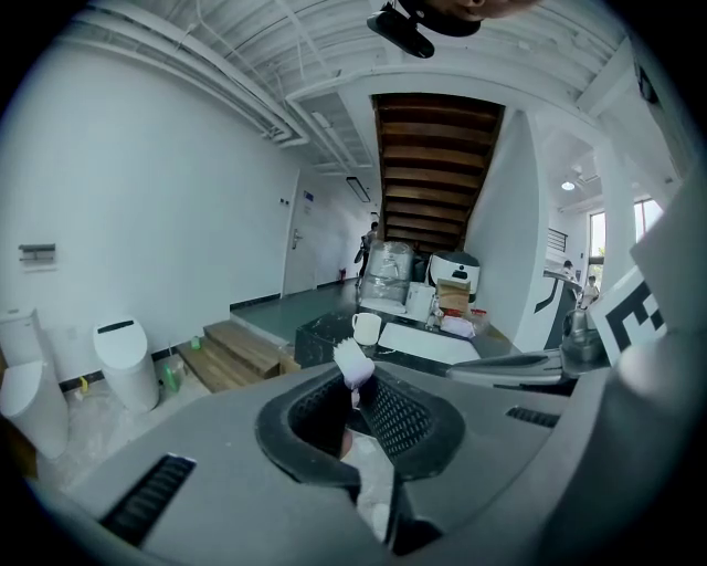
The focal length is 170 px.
Give the pixel coordinates of the white cup.
(366, 328)
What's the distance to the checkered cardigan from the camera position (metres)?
No checkered cardigan in view, so I can't say.
